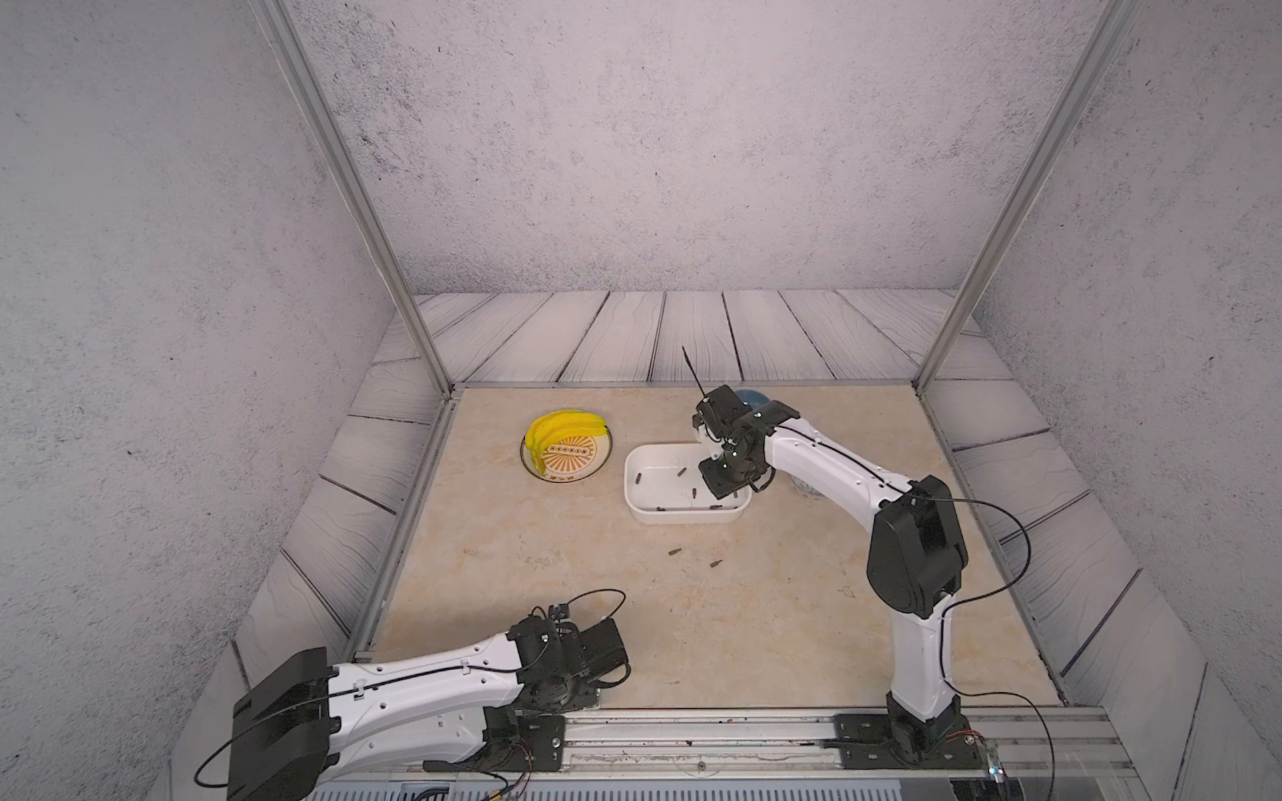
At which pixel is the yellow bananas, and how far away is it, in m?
(545, 429), 1.075 m
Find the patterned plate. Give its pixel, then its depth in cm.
(567, 460), 108.3 cm
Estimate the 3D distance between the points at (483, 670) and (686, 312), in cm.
81.5
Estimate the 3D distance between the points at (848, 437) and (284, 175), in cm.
113.6
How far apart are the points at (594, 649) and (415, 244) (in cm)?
82.6
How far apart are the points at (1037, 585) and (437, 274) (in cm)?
129.5
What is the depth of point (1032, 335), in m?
0.91
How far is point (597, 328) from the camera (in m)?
1.15
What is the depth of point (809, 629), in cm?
85.9
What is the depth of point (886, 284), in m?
1.07
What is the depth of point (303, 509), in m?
0.77
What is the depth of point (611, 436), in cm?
111.5
